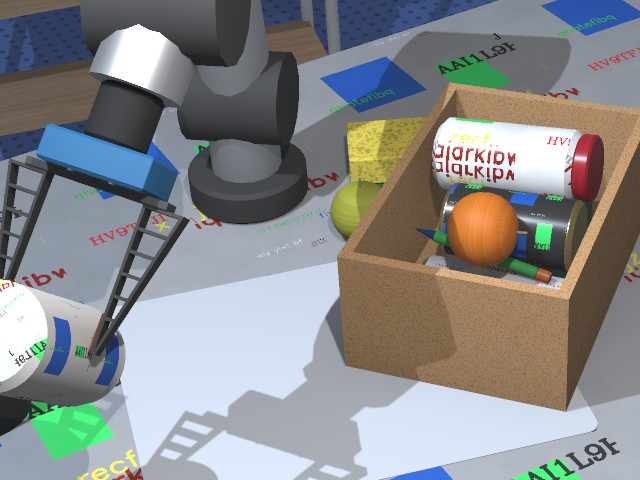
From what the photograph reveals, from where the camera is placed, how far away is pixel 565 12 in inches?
76.58

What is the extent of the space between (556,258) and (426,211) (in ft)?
0.57

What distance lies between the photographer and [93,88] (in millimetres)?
2717

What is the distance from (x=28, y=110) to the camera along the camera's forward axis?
267.3 cm

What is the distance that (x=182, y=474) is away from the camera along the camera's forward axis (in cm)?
134.3

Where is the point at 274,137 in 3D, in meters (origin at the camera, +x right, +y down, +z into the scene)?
(-0.044, -0.099, 1.579)

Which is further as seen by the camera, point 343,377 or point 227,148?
point 227,148

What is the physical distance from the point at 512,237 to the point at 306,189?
1.068ft

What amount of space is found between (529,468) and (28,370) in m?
0.45

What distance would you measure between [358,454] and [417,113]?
0.54m

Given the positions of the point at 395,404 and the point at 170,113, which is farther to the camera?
the point at 170,113

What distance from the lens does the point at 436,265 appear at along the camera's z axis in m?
1.46

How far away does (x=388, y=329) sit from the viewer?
1.40m

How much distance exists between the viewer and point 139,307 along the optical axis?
1.53 metres

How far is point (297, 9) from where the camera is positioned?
10.974 feet

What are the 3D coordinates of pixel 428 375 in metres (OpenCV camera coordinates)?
(0.094, 0.117, 1.410)
